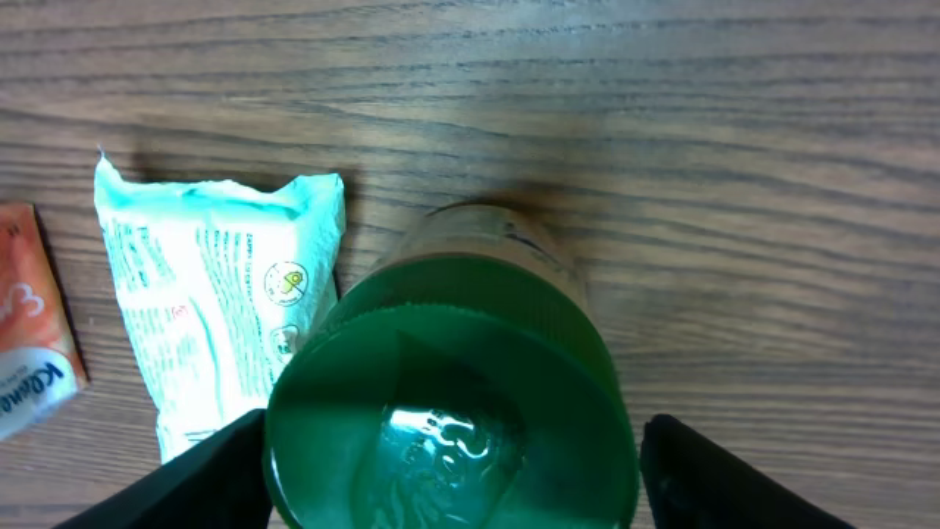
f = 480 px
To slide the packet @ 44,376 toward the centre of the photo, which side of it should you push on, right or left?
left
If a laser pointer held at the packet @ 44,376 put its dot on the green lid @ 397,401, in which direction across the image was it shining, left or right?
right
